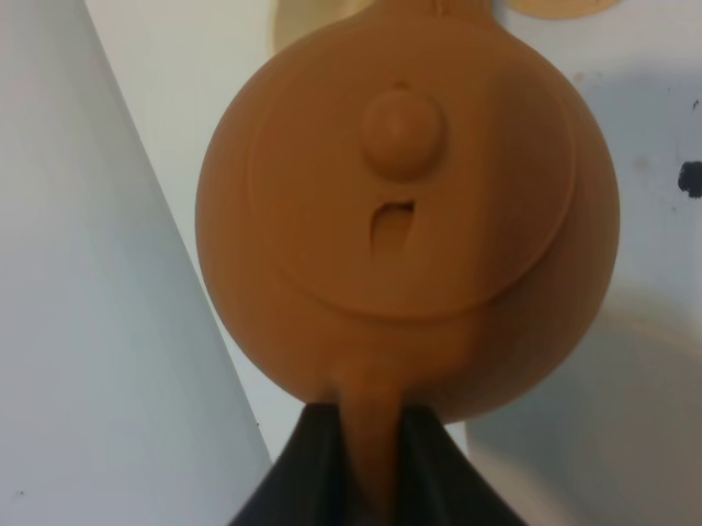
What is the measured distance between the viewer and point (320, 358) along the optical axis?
0.103 meters

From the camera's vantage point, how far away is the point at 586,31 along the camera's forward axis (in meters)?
0.195

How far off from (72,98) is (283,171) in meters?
0.348

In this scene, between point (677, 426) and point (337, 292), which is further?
point (677, 426)

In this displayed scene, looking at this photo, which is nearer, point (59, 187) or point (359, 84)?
point (359, 84)

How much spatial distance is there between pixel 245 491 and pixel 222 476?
1.8cm

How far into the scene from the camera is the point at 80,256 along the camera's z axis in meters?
0.383

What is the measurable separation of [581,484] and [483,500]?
0.600 ft

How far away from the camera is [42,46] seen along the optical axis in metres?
0.401

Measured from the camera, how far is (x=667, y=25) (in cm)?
17.9

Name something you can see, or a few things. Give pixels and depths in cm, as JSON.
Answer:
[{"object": "brown teapot", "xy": [407, 219], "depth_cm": 10.3}]

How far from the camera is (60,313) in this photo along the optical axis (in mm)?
370

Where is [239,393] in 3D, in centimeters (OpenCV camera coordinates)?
(-6.9, 8.3, 41.6)

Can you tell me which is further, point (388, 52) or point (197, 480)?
point (197, 480)

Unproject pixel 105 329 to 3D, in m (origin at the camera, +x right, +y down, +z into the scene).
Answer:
(-0.139, 0.038, 0.381)

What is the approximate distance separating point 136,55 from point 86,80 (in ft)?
0.196

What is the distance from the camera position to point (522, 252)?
0.342ft

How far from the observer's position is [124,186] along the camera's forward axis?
1.341ft
